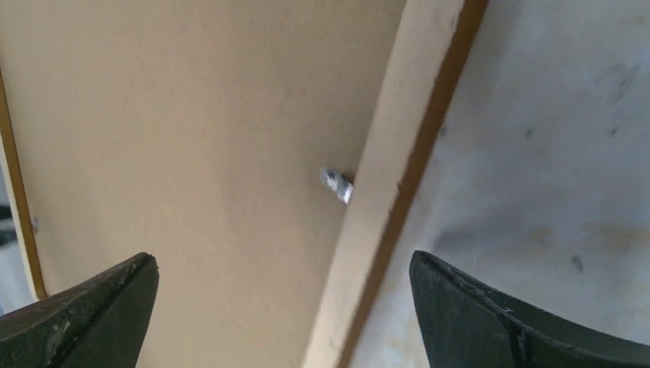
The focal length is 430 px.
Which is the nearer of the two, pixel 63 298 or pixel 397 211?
pixel 63 298

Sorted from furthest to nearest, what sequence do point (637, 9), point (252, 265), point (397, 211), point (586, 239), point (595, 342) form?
point (252, 265)
point (397, 211)
point (586, 239)
point (637, 9)
point (595, 342)

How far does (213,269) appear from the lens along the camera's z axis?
0.777 ft

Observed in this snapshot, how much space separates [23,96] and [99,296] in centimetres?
29.4

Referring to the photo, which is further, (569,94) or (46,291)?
(46,291)

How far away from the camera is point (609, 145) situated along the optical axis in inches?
4.54

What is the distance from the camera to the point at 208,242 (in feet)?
0.76

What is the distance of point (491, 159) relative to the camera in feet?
0.44

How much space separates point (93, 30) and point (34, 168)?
17.6cm

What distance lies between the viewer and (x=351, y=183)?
0.17 meters

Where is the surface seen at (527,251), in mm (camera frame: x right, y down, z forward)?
(62, 21, 135)

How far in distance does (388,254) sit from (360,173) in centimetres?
3.3

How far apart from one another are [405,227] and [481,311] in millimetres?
63

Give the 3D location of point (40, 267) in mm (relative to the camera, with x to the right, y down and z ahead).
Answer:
(-297, 87, 418)

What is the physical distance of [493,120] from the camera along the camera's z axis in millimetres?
130

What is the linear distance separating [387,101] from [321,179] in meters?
0.04

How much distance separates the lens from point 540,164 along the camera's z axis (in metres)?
0.13

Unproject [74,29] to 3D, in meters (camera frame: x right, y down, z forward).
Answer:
(-0.149, -0.092, 0.245)

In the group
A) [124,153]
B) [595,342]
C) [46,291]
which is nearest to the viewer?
[595,342]

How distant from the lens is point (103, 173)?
0.28 meters

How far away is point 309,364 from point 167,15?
182 mm

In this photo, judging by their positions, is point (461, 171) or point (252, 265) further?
point (252, 265)

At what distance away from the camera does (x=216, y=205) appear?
21.8cm
